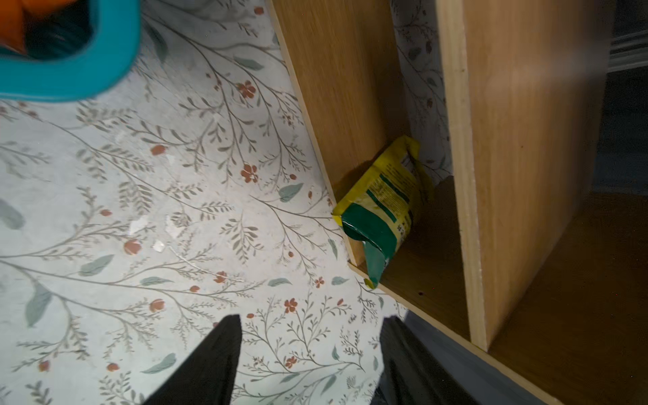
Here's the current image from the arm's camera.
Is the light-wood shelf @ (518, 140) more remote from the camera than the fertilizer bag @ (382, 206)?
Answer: No.
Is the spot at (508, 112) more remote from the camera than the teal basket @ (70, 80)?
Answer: Yes.
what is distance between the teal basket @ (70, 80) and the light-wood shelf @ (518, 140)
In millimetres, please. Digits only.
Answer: 235
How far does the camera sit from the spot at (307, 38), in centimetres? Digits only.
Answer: 22.4
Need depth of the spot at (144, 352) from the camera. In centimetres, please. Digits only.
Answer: 20.8
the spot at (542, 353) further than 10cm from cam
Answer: Yes.
